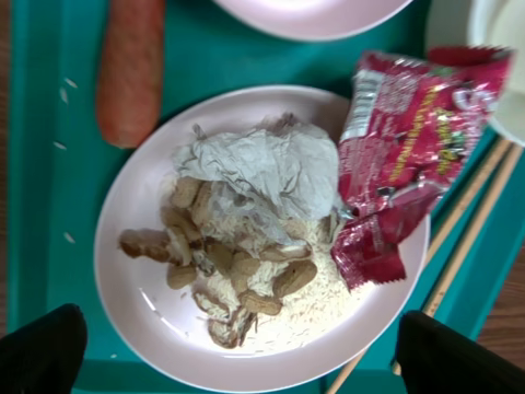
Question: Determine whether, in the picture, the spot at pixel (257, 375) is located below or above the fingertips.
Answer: In the picture, the spot at pixel (257, 375) is below the fingertips.

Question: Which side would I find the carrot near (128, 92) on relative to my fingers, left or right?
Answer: Looks like left.

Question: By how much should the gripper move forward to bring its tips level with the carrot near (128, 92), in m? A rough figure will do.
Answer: 0.09 metres ahead.

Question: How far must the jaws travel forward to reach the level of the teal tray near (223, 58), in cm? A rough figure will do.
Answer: About 12 centimetres, forward only.

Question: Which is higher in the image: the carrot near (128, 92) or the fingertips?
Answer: The carrot near (128, 92) is higher in the image.

